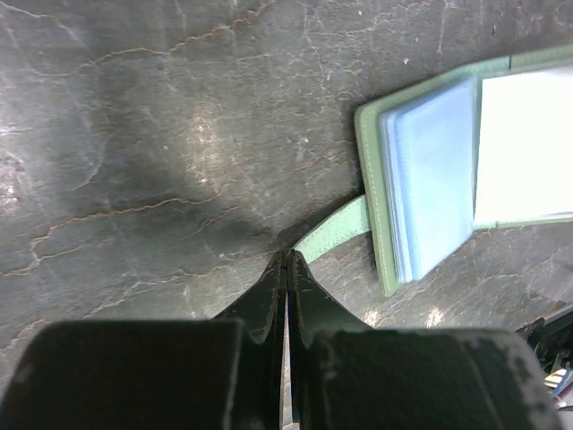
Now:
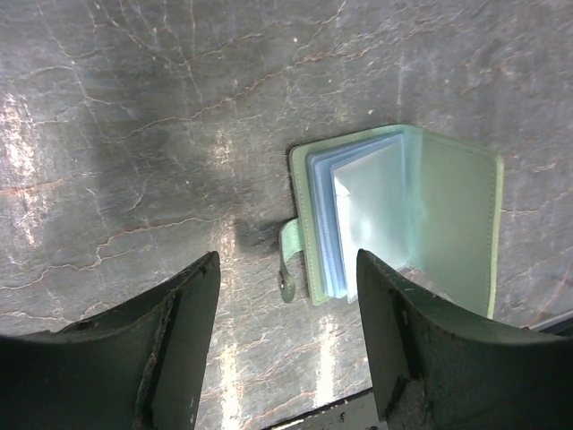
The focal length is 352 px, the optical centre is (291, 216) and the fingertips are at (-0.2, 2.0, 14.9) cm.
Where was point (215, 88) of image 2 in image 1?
[205, 8]
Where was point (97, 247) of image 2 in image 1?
[31, 242]
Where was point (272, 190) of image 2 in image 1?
[282, 161]
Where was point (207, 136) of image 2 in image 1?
[193, 81]
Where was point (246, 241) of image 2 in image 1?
[247, 229]
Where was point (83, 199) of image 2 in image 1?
[4, 169]
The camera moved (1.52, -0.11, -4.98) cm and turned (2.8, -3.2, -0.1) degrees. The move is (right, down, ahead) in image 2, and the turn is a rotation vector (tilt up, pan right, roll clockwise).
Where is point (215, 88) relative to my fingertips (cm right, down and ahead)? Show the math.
Same point in image 1: (205, 8)
Lens distortion: small
Corrected for the turn = (205, 8) rotated by (-2.8, 3.2, 0.1) degrees = (228, 33)
Parallax in y = 33 - 88 = -55 px
Pixels from centre = 33 - 216 = -183 px
Depth = (focal length · move down - pixels from centre · move ahead) / parallax = (352 · (-0.11) - (-183) · (-4.98)) / (-55) = (-38.72 - 911.34) / (-55) = -950.06 / (-55) = 17.3 cm
Right of the camera = (x - centre x) · depth / focal length = (215 - 291) · 17.3 / 352 = -3.7 cm
Down from the camera = (y - centre y) · depth / focal length = (88 - 216) · 17.3 / 352 = -6.3 cm
Offset = (right, down, depth) - fingertips = (-3.7, -6.3, 17.3) - (-0.2, 2.0, 14.9) = (-3.5, -8.3, 2.4) cm
Between the fingers? no
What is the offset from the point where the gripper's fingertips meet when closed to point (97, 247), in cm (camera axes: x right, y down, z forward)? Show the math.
Same point in image 1: (31, 242)
Lens distortion: small
Corrected for the turn = (31, 242) rotated by (-2.8, 3.2, 0.1) degrees = (59, 258)
Parallax in x = 59 - 97 = -38 px
Pixels from centre = 59 - 291 = -232 px
Depth = (focal length · move right - pixels from centre · move ahead) / parallax = (352 · 1.52 - (-232) · (-4.98)) / (-38) = (535.04 - 1155.36) / (-38) = -620.32 / (-38) = 16.3 cm
Right of the camera ≈ -9.1 cm
Down from the camera ≈ 1.5 cm
Offset = (right, down, depth) - fingertips = (-9.1, 1.5, 16.3) - (-0.2, 2.0, 14.9) = (-8.9, -0.5, 1.4) cm
Between the fingers? no
